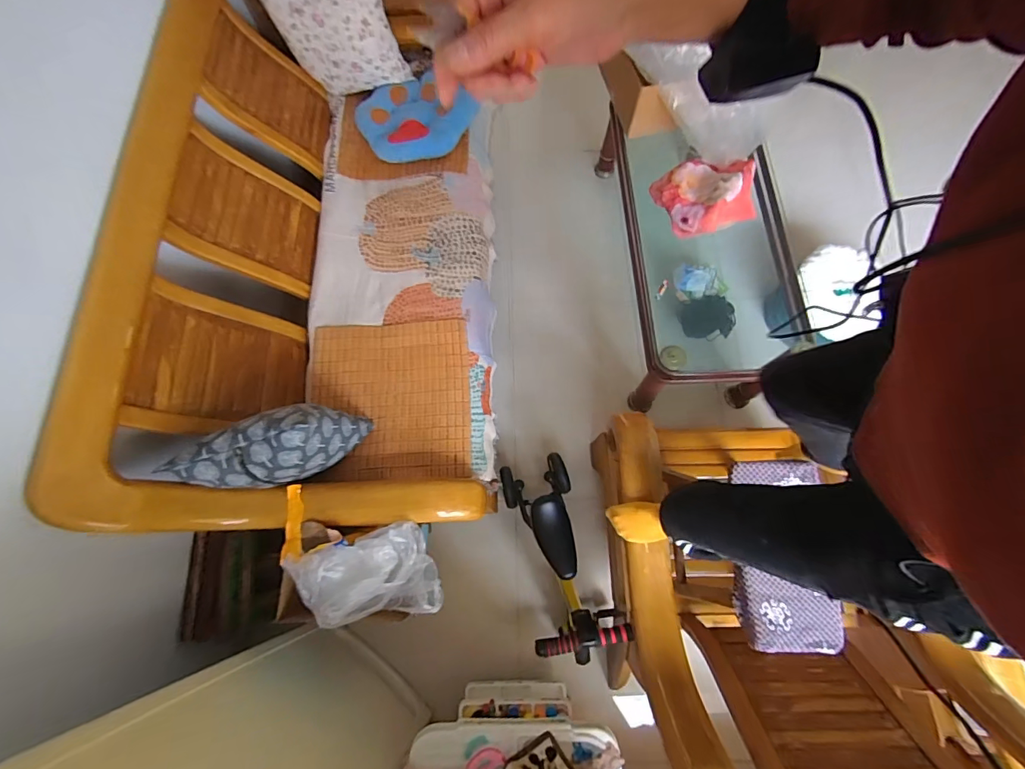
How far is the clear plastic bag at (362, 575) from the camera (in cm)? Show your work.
Opposite edges: (303, 603), (434, 561)
True span: about 32.2 cm
Span in pixels = sqrt((434 - 303)^2 + (603 - 561)^2) = 138 px
Focal length: about 450 px
Depth = focal length * true span / span in pixels = 450 * 32.2 / 138 = 105.0 cm
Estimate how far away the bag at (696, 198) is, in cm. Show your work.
Opposite edges: (650, 196), (753, 197)
True span: about 31.6 cm
Span in pixels = sqrt((753 - 650)^2 + (197 - 196)^2) = 103 px
Depth = focal length * true span / span in pixels = 450 * 31.6 / 103 = 138.1 cm
